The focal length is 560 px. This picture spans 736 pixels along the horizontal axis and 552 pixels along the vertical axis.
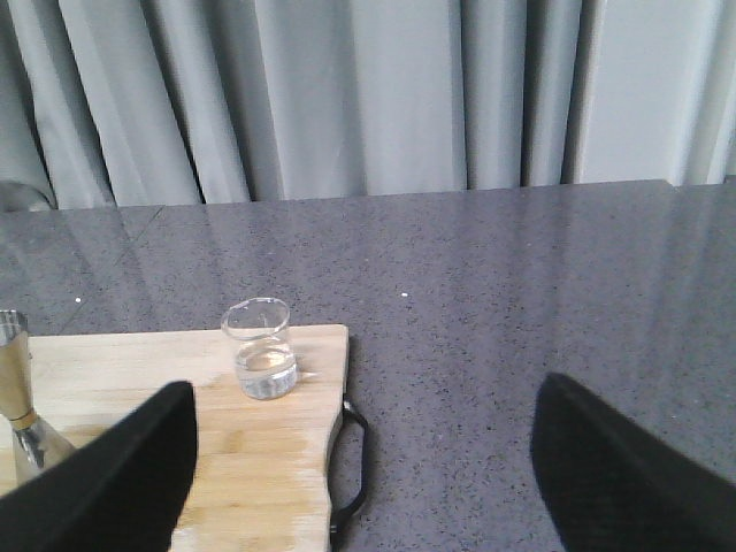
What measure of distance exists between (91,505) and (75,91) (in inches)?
29.86

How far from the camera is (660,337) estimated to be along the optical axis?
1.541 ft

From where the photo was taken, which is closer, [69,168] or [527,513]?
[527,513]

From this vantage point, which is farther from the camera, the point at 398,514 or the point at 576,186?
the point at 576,186

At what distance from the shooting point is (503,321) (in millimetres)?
504

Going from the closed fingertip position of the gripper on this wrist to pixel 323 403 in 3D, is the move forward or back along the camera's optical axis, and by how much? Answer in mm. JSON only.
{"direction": "forward", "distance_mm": 290}

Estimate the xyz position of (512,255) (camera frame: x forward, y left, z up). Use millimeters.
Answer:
(602, -150, 9)

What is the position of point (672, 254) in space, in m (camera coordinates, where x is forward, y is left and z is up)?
(0.582, -0.307, 0.010)

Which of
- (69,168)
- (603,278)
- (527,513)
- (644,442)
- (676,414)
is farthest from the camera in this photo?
(69,168)

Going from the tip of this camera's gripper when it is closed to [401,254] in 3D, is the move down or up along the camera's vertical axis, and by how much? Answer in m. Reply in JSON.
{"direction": "up", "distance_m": 0.042}

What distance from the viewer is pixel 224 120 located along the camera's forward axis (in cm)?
71.7

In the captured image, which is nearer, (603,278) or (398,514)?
(398,514)

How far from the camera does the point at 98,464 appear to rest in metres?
0.081

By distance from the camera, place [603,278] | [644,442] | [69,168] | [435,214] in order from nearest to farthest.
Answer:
[644,442]
[603,278]
[435,214]
[69,168]

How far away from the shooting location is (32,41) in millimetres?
669

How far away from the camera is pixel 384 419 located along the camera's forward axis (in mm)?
413

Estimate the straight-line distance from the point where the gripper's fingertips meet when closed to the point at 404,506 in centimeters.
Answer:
26.0

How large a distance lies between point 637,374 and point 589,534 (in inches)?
15.07

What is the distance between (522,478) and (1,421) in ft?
1.211

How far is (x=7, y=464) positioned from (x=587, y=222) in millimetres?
591

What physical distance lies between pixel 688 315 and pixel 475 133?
1.120 feet

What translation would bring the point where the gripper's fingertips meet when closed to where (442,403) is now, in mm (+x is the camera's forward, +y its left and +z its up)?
(305, -52, -72)

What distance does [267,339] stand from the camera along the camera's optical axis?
0.393 metres

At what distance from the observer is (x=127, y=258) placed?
0.655m

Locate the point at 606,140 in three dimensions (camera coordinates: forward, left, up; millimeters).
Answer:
(710, -294, 154)

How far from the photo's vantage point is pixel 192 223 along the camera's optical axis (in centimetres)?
72.4

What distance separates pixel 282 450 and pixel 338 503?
5.1cm
